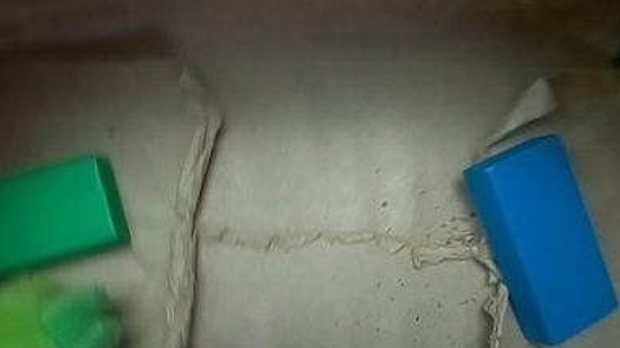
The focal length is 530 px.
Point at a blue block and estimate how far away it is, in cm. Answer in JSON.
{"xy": [538, 240], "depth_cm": 16.4}
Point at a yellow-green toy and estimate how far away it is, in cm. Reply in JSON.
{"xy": [37, 337], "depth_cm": 15.9}
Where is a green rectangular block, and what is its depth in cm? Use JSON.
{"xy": [24, 221], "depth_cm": 17.6}
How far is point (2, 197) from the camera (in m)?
0.176
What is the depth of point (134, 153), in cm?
18.6
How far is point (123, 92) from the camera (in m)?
0.187
